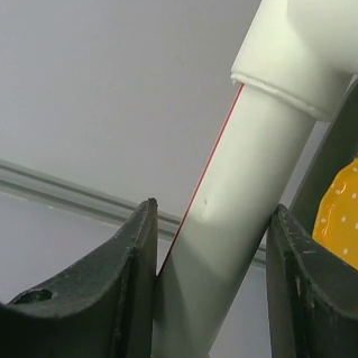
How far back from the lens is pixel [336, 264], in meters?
0.092m

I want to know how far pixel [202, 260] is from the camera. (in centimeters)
12.9cm

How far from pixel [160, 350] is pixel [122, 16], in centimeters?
46.8cm

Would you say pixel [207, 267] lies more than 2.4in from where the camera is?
yes

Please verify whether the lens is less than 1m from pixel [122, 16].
yes

